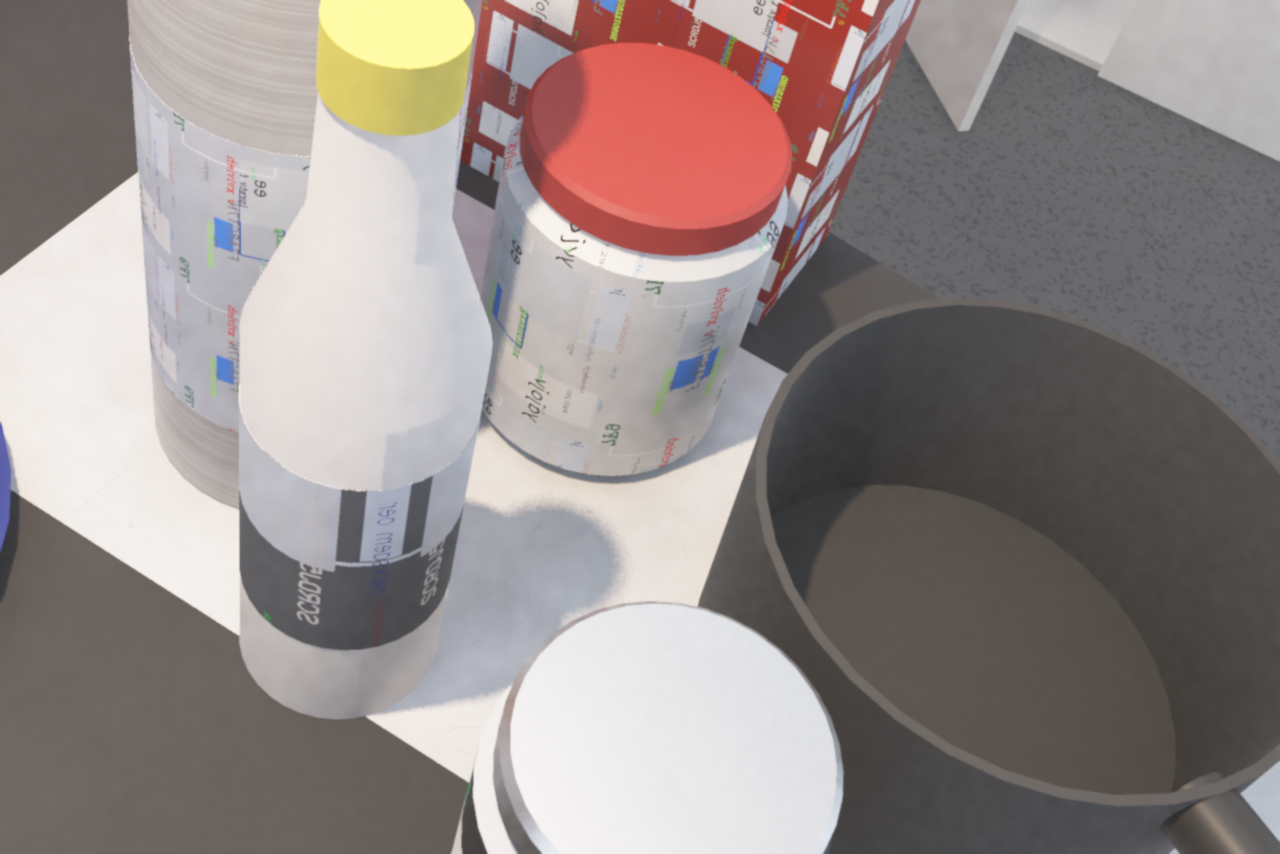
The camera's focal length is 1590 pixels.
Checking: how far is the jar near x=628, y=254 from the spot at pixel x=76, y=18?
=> 12 inches
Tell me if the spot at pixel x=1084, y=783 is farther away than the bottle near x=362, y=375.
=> yes
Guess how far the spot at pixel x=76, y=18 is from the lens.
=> 25 inches
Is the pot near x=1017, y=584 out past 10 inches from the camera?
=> yes
